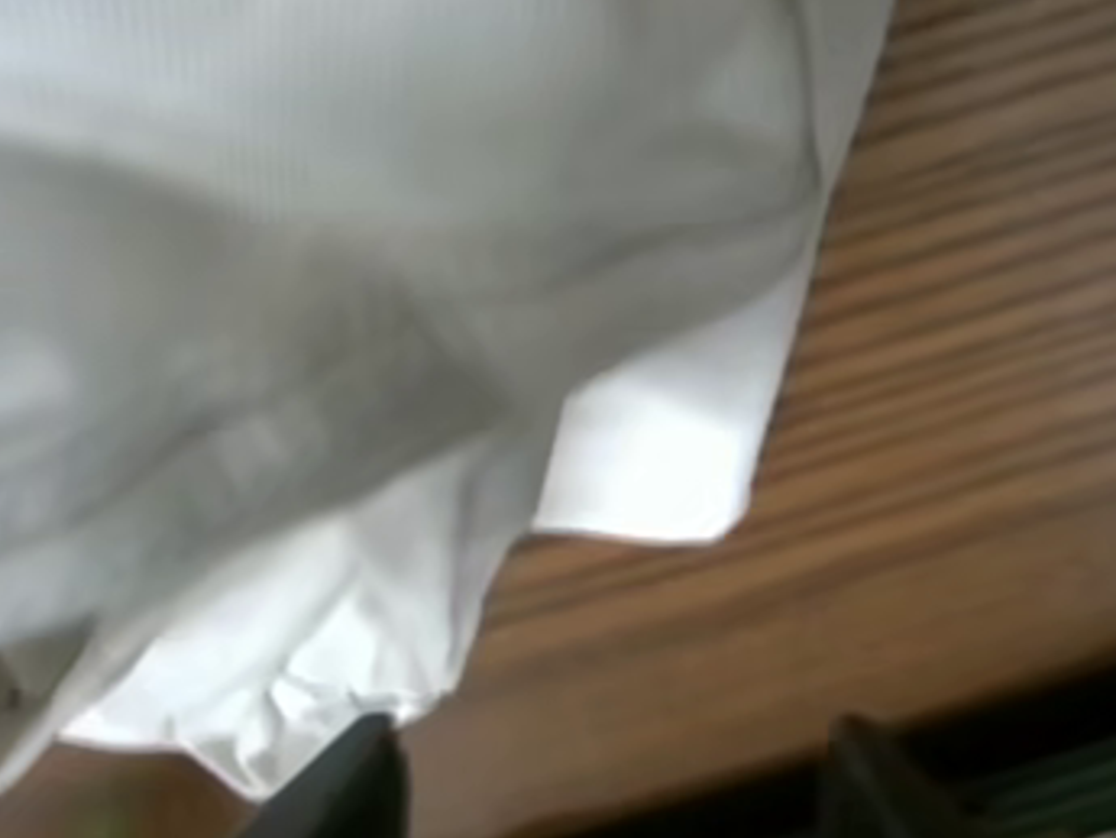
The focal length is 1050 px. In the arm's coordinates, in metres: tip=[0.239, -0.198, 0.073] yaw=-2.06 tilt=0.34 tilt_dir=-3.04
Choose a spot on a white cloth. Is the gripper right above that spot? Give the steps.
White cloth: pixel (215, 163)
Where the gripper would land: (514, 270)
Error right in the picture ≈ -0.038 m
Error up in the picture ≈ 0.020 m
Picture right, in the arm's axes = (cos(yaw), sin(yaw)) = (cos(-2.06), sin(-2.06)) = (-0.470, -0.883)
Picture up, in the arm's axes = (-sin(yaw), cos(yaw)) = (0.883, -0.470)
Move = error right × picture right + error up × picture up = -0.038 × (-0.470, -0.883) + 0.020 × (0.883, -0.470) = (0.036, 0.024) m
Target = tip + move = (0.239, -0.198) + (0.036, 0.024) = (0.275, -0.174) m
Distance to move = √(0.036² + 0.024²) = 0.043 m
Lined up (within 0.02 m)? 0.043 ≥ 0.02, so no
